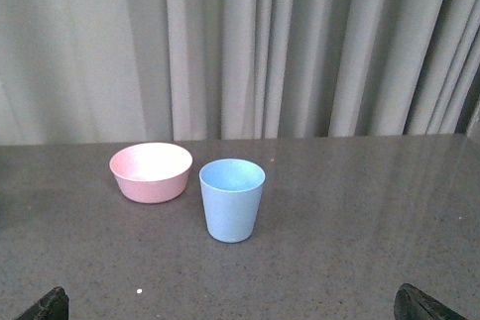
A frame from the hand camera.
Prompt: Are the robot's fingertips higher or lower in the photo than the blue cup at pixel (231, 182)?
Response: Lower.

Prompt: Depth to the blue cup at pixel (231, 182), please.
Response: 50.8 cm.

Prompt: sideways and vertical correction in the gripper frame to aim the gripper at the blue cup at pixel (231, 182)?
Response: Right by 3.4 cm, down by 15.7 cm.

